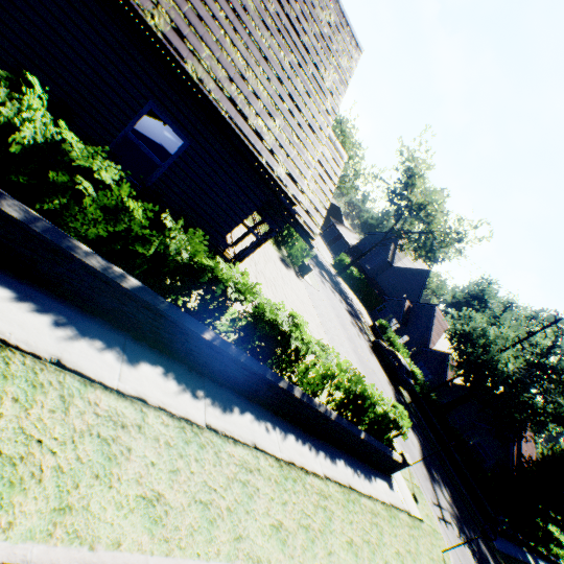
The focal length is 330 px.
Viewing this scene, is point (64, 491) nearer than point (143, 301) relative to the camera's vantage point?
Yes

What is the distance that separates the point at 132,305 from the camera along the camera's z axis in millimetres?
5562

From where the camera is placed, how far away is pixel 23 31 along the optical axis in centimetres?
570

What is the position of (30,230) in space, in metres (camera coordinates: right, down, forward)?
(-3.39, -0.69, 4.51)

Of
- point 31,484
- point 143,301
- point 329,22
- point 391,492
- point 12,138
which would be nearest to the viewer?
point 31,484

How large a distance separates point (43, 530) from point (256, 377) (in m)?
4.65

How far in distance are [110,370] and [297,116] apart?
23.5 ft

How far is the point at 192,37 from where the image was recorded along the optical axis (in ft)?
21.1

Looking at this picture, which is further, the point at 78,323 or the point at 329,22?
the point at 329,22

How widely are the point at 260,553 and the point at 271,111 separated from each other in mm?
8570

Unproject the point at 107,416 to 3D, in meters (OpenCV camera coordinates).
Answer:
(-2.34, 1.80, 4.34)

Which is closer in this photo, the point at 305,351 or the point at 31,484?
the point at 31,484

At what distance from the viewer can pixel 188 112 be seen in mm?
6855

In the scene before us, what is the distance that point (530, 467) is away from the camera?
2357 cm

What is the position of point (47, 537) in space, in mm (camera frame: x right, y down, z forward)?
(-2242, 2444, 3014)

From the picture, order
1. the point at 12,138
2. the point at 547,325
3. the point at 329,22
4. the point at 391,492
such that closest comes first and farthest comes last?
the point at 12,138 → the point at 329,22 → the point at 391,492 → the point at 547,325

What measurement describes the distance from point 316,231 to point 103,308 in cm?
575

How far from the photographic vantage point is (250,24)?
7602 millimetres

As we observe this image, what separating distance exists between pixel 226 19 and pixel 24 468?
828 centimetres

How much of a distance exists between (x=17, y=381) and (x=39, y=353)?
1.63 ft

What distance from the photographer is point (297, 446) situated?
7884 mm

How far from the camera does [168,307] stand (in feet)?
19.2

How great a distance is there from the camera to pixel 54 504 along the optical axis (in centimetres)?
323
